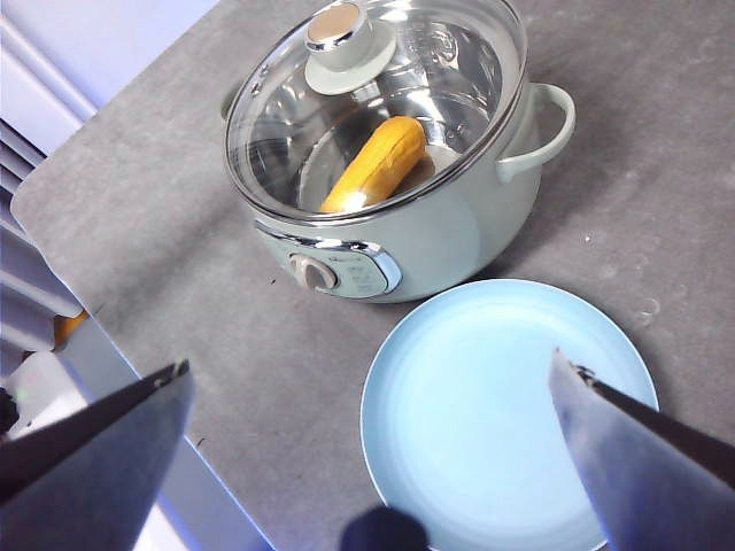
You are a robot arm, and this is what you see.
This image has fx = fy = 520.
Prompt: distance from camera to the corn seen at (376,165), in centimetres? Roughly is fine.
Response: 42

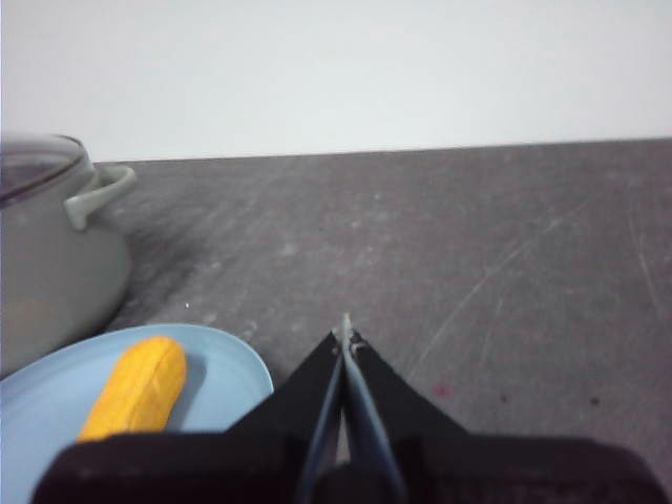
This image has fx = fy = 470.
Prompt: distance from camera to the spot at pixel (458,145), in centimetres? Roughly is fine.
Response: 74

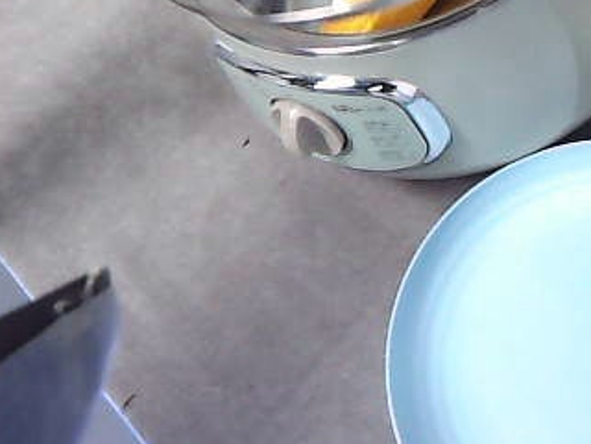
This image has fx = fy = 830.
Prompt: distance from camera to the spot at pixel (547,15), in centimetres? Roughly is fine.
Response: 33

